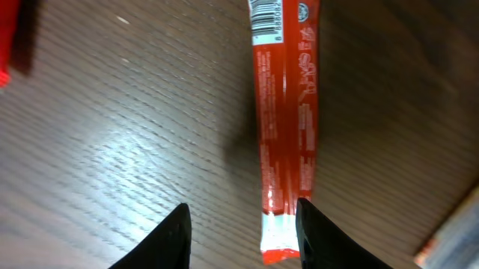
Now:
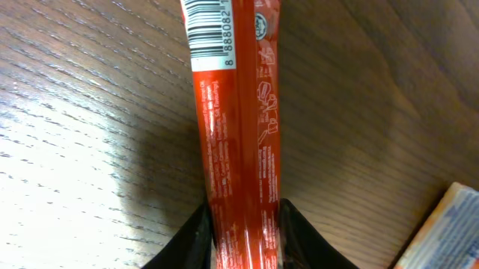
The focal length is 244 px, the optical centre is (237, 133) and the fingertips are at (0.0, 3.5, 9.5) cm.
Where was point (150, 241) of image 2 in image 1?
[213, 173]
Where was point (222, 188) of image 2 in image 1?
[269, 132]
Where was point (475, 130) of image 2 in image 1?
out of view
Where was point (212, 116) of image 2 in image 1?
[265, 77]
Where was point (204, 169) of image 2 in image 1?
[257, 117]
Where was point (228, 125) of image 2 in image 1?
[276, 84]
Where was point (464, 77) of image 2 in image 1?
out of view
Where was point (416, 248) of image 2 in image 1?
[456, 223]
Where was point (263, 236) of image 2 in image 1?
[300, 178]
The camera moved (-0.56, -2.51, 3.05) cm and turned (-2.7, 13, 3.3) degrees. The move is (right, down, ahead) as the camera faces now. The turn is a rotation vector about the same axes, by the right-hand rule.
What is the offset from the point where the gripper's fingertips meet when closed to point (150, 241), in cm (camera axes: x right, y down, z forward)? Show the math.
In image 1: (213, 173)
Lens distortion: small
Corrected for the turn = (213, 173) rotated by (2.7, -13, -3.3) degrees = (157, 166)
Shift in y = 166 − 241 = -75 px
Pixels from centre = 166 − 133 = 33 px
Depth = (focal length × move down − pixels from centre × move ahead) / shift = (244 × (-2.51) − 33 × 3.05) / (-75) = (-612.44 − 100.65) / (-75) = -713.09 / (-75) = 9.5 cm
Right of the camera = (x − centre x) × depth / focal length = (150 − 237) × 9.5 / 244 = -3.4 cm
Down from the camera = (y − centre y) × depth / focal length = (241 − 133) × 9.5 / 244 = 4.2 cm
Offset = (right, down, depth) − fingertips = (-3.4, 4.2, 9.5) − (0.0, 3.5, 9.5) = (-3.4, 0.7, 0.0) cm
If I closed now, would that point be between the fingertips? maybe
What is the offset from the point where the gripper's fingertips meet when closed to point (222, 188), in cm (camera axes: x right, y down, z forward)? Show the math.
In image 1: (269, 132)
Lens distortion: small
Corrected for the turn = (269, 132) rotated by (2.7, -13, -3.3) degrees = (213, 120)
Shift in y = 120 − 188 = -68 px
Pixels from centre = 120 − 133 = -13 px
Depth = (focal length × move down − pixels from centre × move ahead) / shift = (244 × (-2.51) − (-13) × 3.05) / (-68) = (-612.44 − (-39.65)) / (-68) = -572.79 / (-68) = 8.4 cm
Right of the camera = (x − centre x) × depth / focal length = (222 − 237) × 8.4 / 244 = -0.5 cm
Down from the camera = (y − centre y) × depth / focal length = (188 − 133) × 8.4 / 244 = 1.9 cm
Offset = (right, down, depth) − fingertips = (-0.5, 1.9, 8.4) − (0.0, 3.5, 9.5) = (-0.5, -1.6, -1.1) cm
If I closed now, would that point be between the fingertips? no
